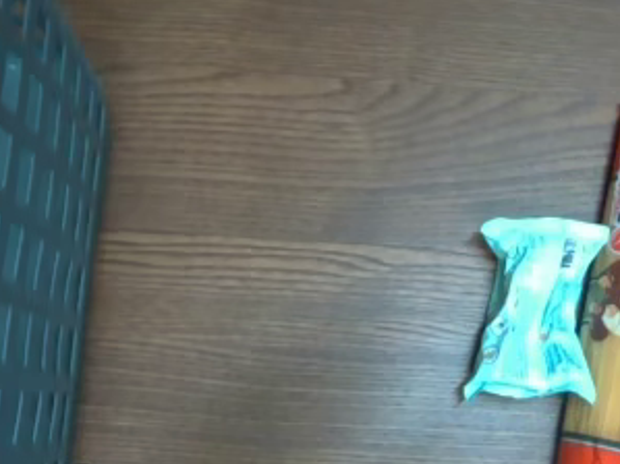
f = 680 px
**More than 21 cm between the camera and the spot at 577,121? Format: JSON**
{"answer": true}

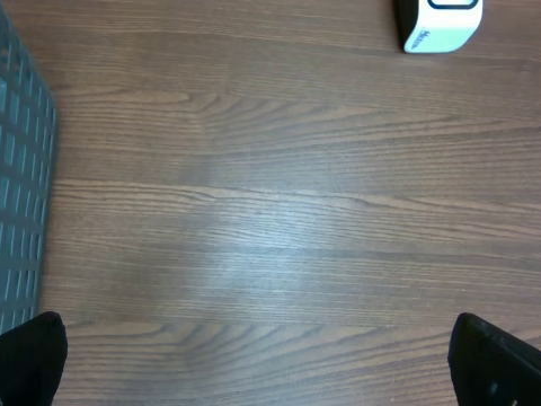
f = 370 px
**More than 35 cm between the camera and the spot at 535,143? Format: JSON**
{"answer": true}

